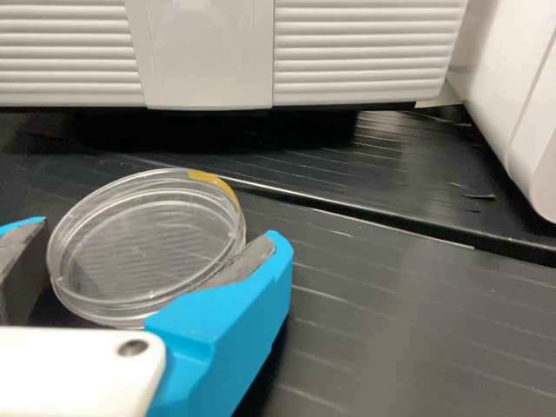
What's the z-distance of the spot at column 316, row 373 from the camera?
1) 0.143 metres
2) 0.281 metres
1
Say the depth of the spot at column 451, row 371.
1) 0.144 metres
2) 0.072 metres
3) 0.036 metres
1
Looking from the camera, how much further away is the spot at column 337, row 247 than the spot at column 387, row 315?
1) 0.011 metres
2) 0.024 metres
2
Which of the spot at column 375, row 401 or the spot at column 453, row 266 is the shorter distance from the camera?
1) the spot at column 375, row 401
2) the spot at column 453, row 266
1
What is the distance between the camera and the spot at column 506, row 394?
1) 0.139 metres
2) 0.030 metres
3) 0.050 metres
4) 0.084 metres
1
